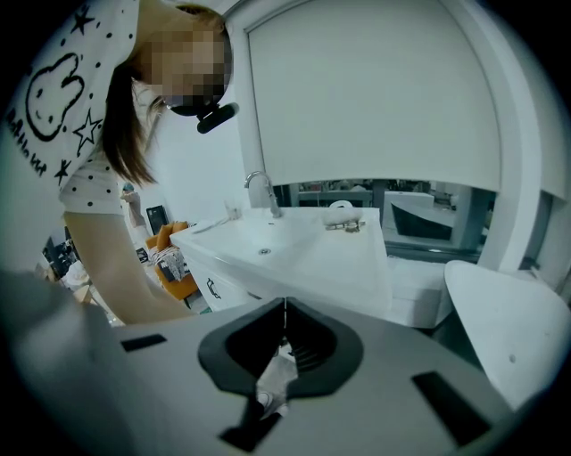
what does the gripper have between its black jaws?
a crumpled whitish scrap, maybe paper or plastic
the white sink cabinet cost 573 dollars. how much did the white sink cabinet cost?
the white sink cabinet cost 573 dollars.
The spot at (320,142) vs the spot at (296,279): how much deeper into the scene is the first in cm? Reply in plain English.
43.6 centimeters more distance.
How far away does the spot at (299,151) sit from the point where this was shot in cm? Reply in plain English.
Around 77.3 centimeters.
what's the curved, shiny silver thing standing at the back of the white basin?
a faucet
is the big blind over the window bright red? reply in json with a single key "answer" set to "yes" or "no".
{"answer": "no"}
